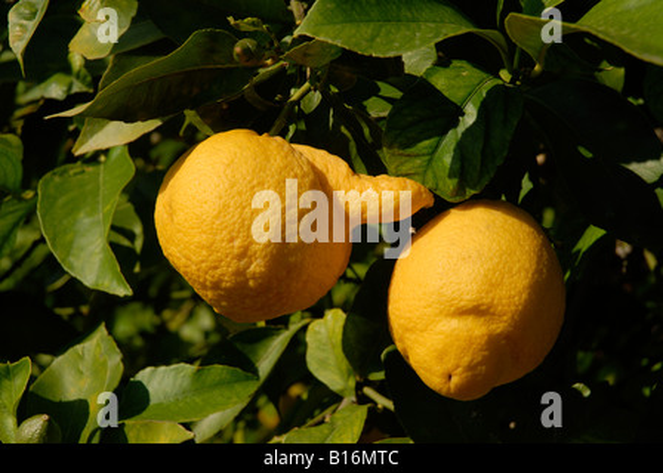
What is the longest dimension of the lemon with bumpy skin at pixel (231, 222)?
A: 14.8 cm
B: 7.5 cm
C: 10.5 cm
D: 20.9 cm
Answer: C: 10.5 cm
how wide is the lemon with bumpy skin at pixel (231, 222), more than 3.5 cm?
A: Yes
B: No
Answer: A: Yes
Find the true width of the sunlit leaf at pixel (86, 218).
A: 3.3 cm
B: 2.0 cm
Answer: A: 3.3 cm
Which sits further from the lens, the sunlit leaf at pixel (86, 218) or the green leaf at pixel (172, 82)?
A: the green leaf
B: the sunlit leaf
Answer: B: the sunlit leaf
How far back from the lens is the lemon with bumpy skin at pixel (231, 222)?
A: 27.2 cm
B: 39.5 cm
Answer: B: 39.5 cm
